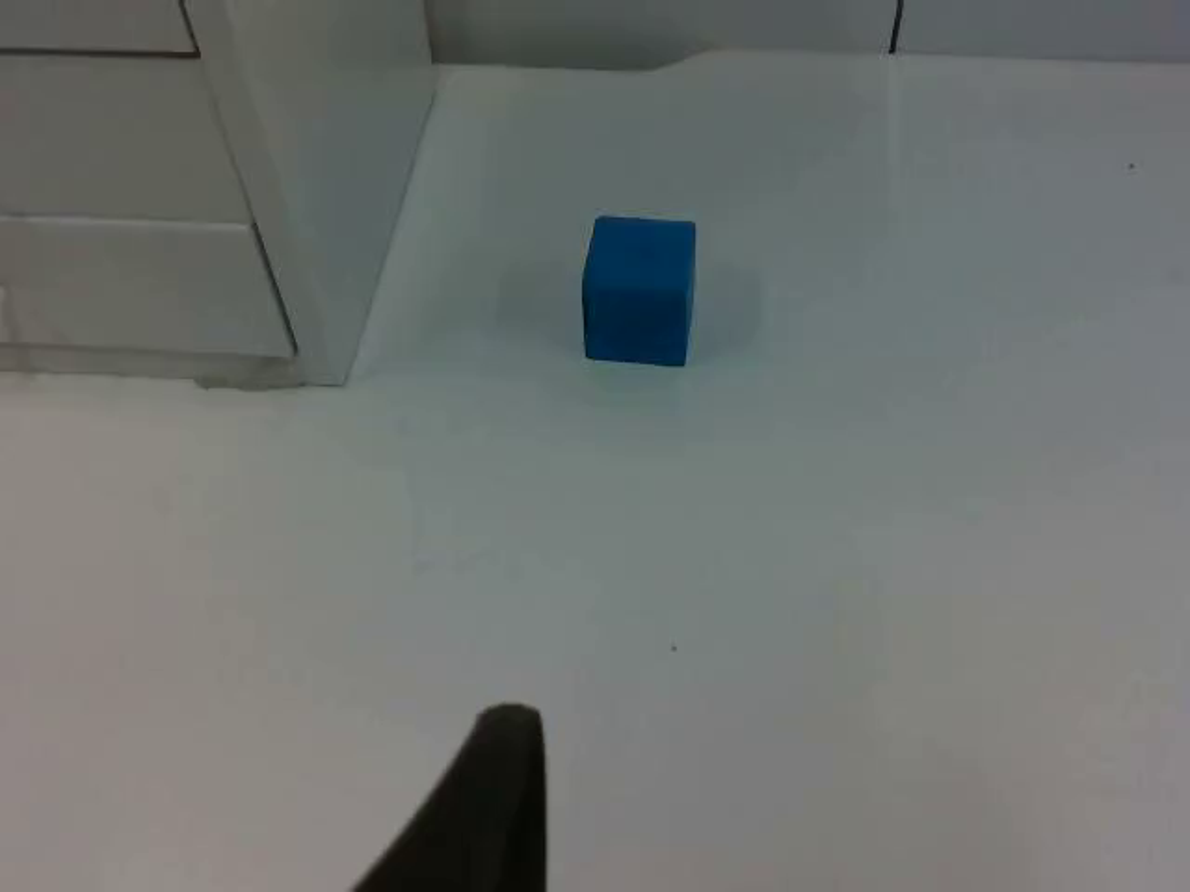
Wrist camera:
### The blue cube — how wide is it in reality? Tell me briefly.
Side to side, the width of the blue cube is about 5.0 centimetres.

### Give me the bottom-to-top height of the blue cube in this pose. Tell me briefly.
In this pose, the height of the blue cube is 5.4 centimetres.

